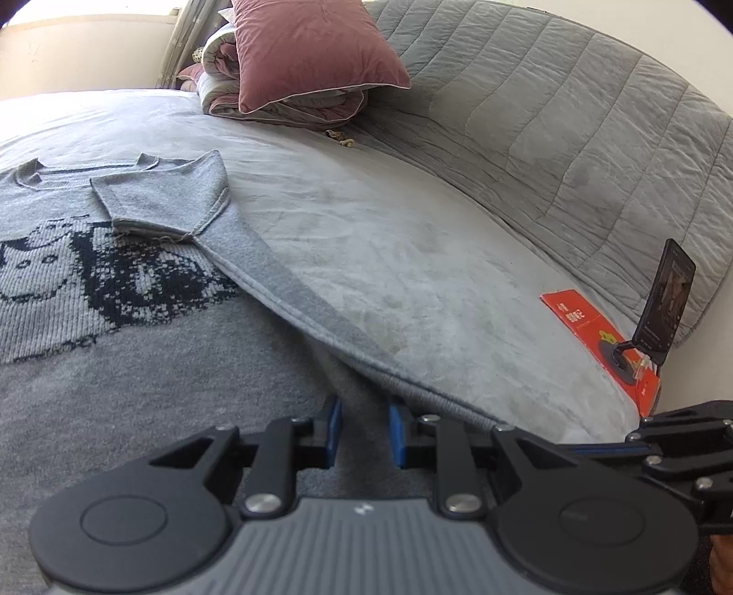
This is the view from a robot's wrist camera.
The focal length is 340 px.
Operator: Is the grey knit sweater at pixel x=151, y=366 nearer the camera than the stand at pixel x=624, y=363 is? Write 1 for yes and 0 for no.
Robot: 1
Operator: Please tell me whether the rolled quilt at pixel x=293, y=109 or the pink pillow at pixel x=311, y=50 is farther from the camera. Reply in plain English.
Robot: Between the rolled quilt at pixel x=293, y=109 and the pink pillow at pixel x=311, y=50, the object deeper in the scene is the rolled quilt.
Operator: How far are the surface at x=166, y=287 and the rolled quilt at pixel x=293, y=109 from each other? No need to be exact. Reply in plain English.
Robot: As the crow flies, the surface at x=166, y=287 to the rolled quilt at pixel x=293, y=109 is 862 millimetres.
Operator: The red packet at pixel x=591, y=330 nearer to the lens than the surface at x=186, y=413? Write 1 for yes and 0 for no.
Robot: 0
